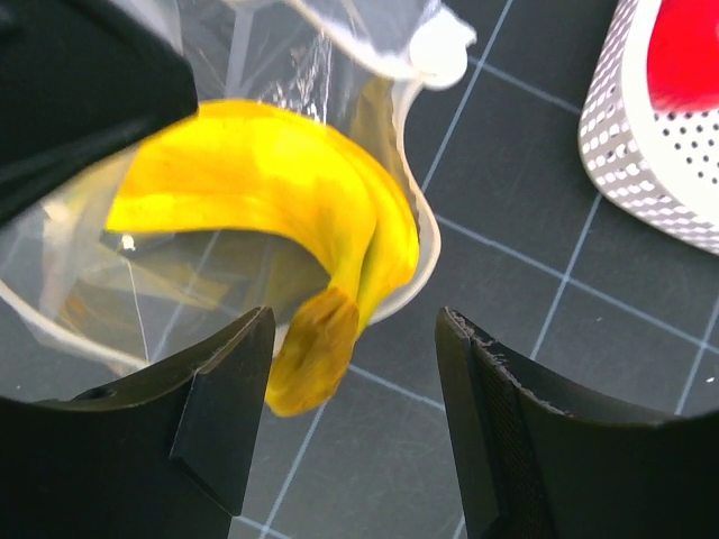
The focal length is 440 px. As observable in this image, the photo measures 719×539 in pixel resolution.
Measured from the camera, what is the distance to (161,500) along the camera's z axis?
2.76 inches

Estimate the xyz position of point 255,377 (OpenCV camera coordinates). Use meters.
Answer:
(-0.030, 0.031, 0.124)

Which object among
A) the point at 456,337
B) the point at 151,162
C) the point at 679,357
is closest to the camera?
the point at 456,337

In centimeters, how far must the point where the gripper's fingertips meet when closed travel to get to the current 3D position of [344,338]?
0.8

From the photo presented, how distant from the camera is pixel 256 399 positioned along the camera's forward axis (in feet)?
0.413

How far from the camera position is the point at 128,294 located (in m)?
0.262

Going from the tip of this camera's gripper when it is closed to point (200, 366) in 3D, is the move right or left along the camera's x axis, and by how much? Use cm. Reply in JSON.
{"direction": "left", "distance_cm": 3.1}

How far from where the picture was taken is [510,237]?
283 mm

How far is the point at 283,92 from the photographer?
0.911ft

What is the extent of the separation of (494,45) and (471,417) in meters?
0.270

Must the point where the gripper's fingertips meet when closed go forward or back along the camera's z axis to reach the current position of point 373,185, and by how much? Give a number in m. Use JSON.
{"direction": "forward", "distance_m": 0.029}

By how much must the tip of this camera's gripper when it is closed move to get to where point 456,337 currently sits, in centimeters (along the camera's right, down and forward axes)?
(2.9, 0.1, -2.7)

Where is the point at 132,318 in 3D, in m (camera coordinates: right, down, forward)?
(-0.137, 0.030, 0.261)

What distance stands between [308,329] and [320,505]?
16.6cm

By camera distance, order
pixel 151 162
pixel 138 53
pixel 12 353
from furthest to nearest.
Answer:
pixel 12 353 → pixel 151 162 → pixel 138 53

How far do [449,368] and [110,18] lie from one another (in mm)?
115

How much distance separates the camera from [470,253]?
0.280 m

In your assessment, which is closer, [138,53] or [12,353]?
[138,53]

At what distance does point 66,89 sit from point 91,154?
0.011 m

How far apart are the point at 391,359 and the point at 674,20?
248mm

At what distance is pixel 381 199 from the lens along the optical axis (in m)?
0.177

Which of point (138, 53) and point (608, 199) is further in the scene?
point (608, 199)

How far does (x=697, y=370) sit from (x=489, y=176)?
0.613 feet

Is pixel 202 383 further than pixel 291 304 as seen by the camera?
No

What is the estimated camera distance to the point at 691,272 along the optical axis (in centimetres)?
29.1

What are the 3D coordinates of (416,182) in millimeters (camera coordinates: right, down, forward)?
(35, -55, 281)

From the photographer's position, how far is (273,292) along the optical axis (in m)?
0.268
